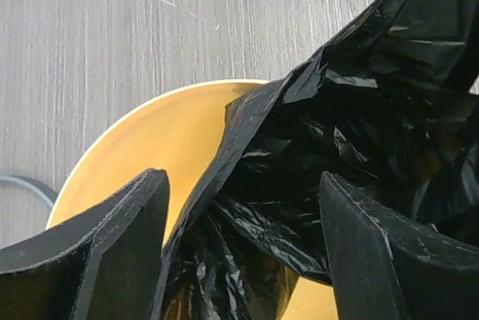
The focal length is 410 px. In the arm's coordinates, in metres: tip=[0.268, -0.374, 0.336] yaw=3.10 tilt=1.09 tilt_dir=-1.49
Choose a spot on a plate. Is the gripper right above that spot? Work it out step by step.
Plate: at (172, 133)
Going straight down, the gripper lands at: (310, 199)
Offset right in the picture ≈ -0.076 m
Offset up in the picture ≈ 0.041 m
Picture right, in the arm's axes = (cos(yaw), sin(yaw)) = (cos(3.10), sin(3.10)) = (-0.999, 0.042)
Picture up, in the arm's axes = (-sin(yaw), cos(yaw)) = (-0.042, -0.999)
Move = offset right * picture right + offset up * picture up = -0.076 * (-0.999, 0.042) + 0.041 * (-0.042, -0.999) = (0.074, -0.044) m
New position = tip + move = (0.268, -0.374) + (0.074, -0.044) = (0.342, -0.418) m
Distance to move = sqrt(0.074^2 + (-0.044)^2) = 0.086 m
Lined up (within 0.02 m)? 0.086 >= 0.02, so no
